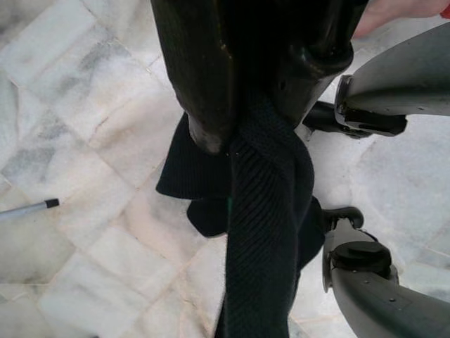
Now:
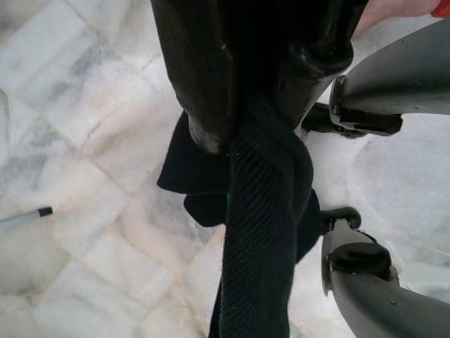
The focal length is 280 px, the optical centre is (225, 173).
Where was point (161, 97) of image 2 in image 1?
[168, 93]
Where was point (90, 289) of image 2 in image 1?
[94, 281]
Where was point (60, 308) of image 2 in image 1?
[65, 297]
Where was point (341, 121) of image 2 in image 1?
[346, 121]
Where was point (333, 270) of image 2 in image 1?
[334, 268]
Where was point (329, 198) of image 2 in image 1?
[332, 198]
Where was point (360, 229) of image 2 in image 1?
[362, 228]
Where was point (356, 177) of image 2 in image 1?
[359, 177]
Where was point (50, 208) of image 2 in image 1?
[57, 199]
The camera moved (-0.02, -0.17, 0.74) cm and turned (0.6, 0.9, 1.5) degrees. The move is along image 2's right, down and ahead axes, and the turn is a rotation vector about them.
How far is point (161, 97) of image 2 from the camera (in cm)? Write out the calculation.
Same point in image 1: (168, 93)
Lens distortion: small
Without the rotation = (168, 93) rotated by (-0.6, -0.9, -1.5) degrees = (162, 97)
Parallax in x = 162 - 161 = 1 px, too small to triangulate
Depth by eye ≈ 76.4 cm
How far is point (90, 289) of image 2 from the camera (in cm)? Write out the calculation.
Same point in image 1: (94, 281)
Lens distortion: small
Without the rotation = (94, 281) rotated by (-0.6, -0.9, -1.5) degrees = (91, 289)
Parallax in x = 91 - 90 = 1 px, too small to triangulate
Depth by eye ≈ 86.0 cm
